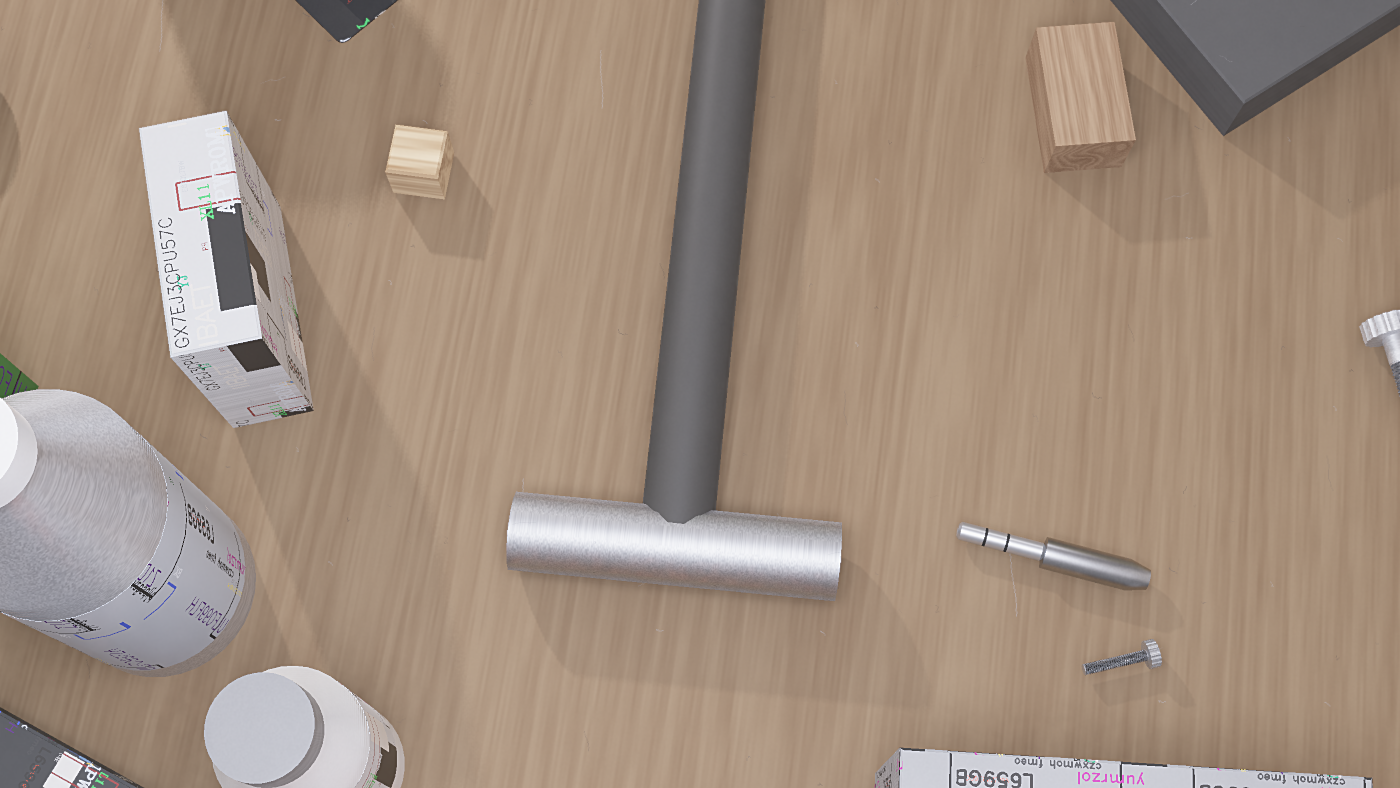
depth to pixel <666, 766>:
57 centimeters
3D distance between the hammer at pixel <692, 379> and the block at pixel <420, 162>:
13 centimeters
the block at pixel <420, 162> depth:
61 centimeters
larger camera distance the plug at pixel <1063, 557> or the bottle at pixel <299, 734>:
the plug
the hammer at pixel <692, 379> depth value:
58 centimeters
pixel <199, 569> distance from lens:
52 centimeters
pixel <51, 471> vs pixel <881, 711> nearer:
pixel <51, 471>
